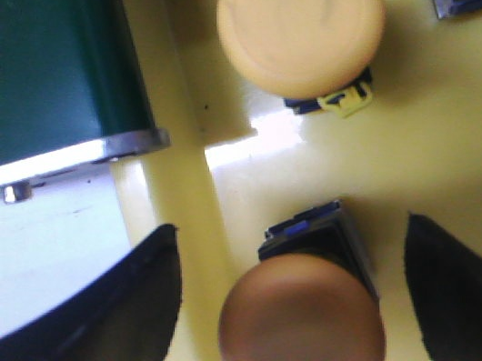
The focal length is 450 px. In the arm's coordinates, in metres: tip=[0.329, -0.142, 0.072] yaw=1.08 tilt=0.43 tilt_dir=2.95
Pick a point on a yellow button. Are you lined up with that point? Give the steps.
Yellow button: pixel (302, 15)
Going straight down, the gripper lands at: (299, 255)
Error right in the picture ~ 0.005 m
Error up in the picture ~ 0.058 m
Picture right, in the arm's axes = (cos(yaw), sin(yaw)) = (cos(1.08), sin(1.08)) = (0.471, 0.882)
Picture up, in the arm's axes = (-sin(yaw), cos(yaw)) = (-0.882, 0.471)
Move = error right * picture right + error up * picture up = 0.005 * (0.471, 0.882) + 0.058 * (-0.882, 0.471) = (-0.049, 0.032) m
Target = tip + move = (0.329, -0.142) + (-0.049, 0.032) = (0.280, -0.110) m
Length of the move = sqrt((-0.049)**2 + 0.032**2) = 0.059 m
Lined up (within 0.02 m)? 0.059 >= 0.02, so no
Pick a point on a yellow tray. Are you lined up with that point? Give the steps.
Yellow tray: pixel (467, 138)
Going straight down, the gripper lands at: (299, 255)
Error right in the picture ~ 0.057 m
Error up in the picture ~ 0.031 m
Picture right, in the arm's axes = (cos(yaw), sin(yaw)) = (cos(1.08), sin(1.08)) = (0.471, 0.882)
Picture up, in the arm's axes = (-sin(yaw), cos(yaw)) = (-0.882, 0.471)
Move = error right * picture right + error up * picture up = 0.057 * (0.471, 0.882) + 0.031 * (-0.882, 0.471) = (0.000, 0.065) m
Target = tip + move = (0.329, -0.142) + (0.000, 0.065) = (0.329, -0.077) m
Length of the move = sqrt(0.000**2 + 0.065**2) = 0.065 m
Lined up (within 0.02 m)? 0.065 >= 0.02, so no
